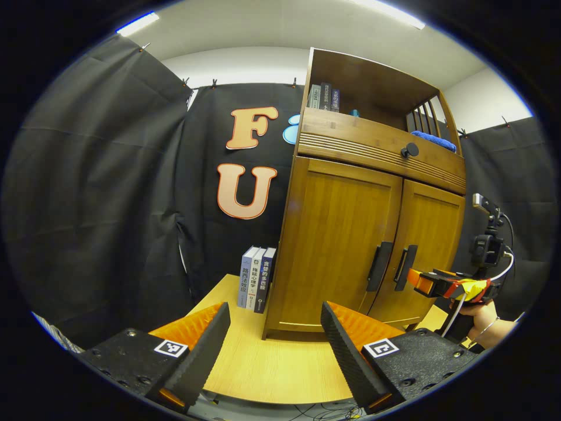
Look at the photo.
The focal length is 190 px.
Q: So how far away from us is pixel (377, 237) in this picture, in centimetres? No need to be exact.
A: 40
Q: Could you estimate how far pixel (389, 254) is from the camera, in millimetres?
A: 366
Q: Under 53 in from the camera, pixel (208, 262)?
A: yes
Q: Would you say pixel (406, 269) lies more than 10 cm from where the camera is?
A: yes
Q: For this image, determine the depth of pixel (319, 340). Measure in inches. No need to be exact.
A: 19
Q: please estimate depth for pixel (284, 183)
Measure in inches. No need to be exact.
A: 37
